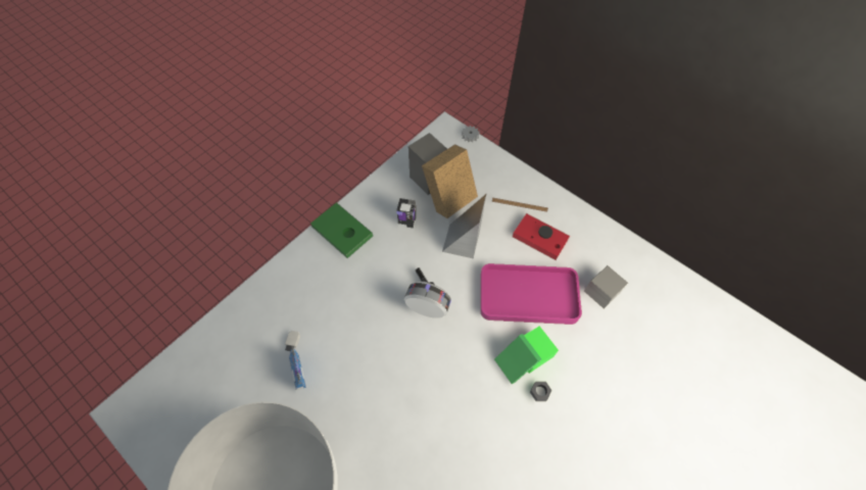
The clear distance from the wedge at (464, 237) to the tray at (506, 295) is 3.2 centimeters.
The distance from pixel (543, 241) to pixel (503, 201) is 13.2 centimeters.
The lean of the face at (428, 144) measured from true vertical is 90 degrees.
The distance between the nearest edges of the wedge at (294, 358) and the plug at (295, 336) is 0.7 centimeters.
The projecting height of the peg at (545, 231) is 0.6 centimeters.
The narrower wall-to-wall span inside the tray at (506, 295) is 10.5 centimeters.
